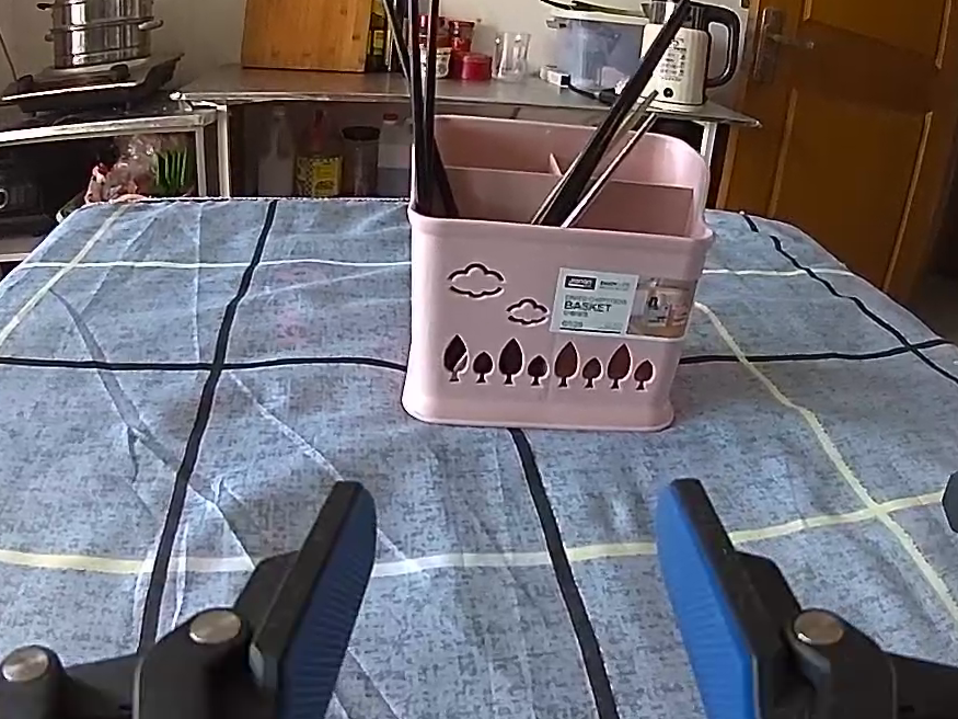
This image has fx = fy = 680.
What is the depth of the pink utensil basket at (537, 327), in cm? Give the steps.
Real span ≈ 13.6 cm
Edge pixels: (412, 267), (696, 284)
Apparent span = √((696 − 412)² + (284 − 267)²) = 285 px
Depth = focal length × real span / apparent span = 680 × 13.6 / 285 = 32.4 cm
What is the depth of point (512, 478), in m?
0.30
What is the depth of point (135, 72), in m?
1.10
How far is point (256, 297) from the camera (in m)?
0.44
